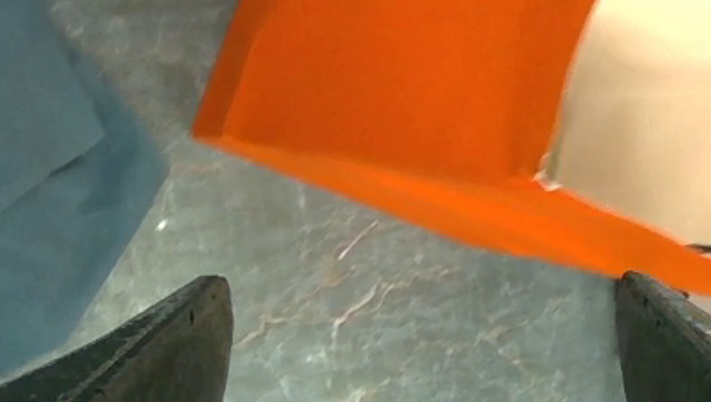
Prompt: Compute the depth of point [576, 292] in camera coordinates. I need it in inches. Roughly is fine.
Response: 23 in

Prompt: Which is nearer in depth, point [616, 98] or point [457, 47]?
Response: point [457, 47]

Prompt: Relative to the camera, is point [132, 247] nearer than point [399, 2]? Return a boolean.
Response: false

